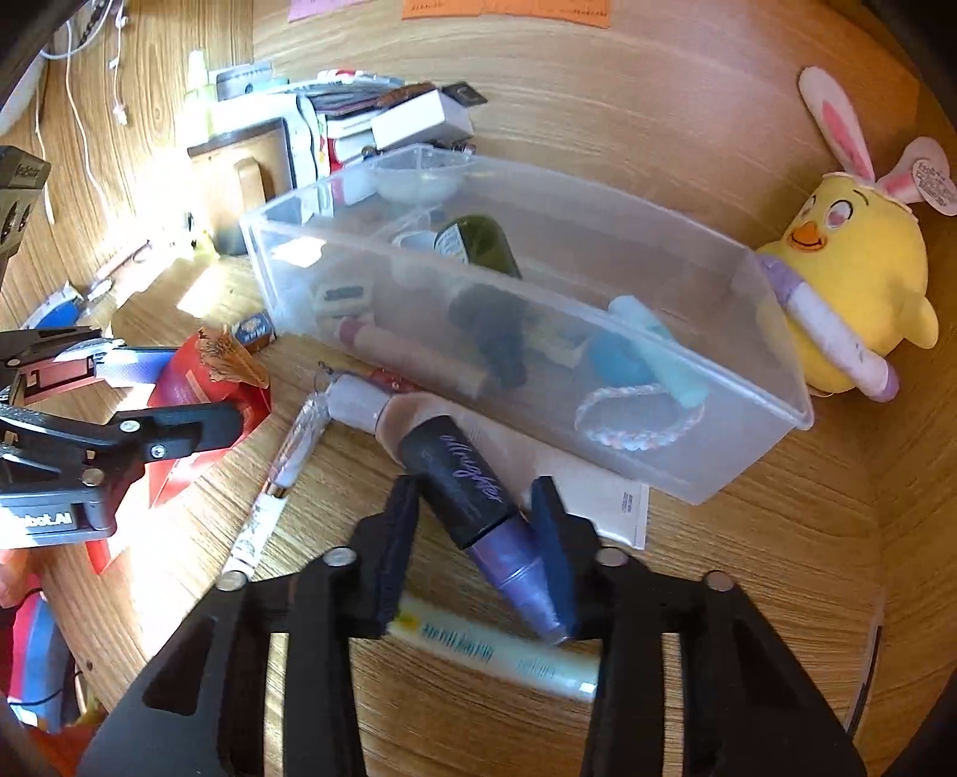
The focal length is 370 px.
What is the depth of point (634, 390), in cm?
11.8
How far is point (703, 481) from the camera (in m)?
0.131
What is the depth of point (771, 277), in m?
0.169
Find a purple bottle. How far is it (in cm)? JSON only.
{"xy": [463, 492], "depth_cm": 11.4}
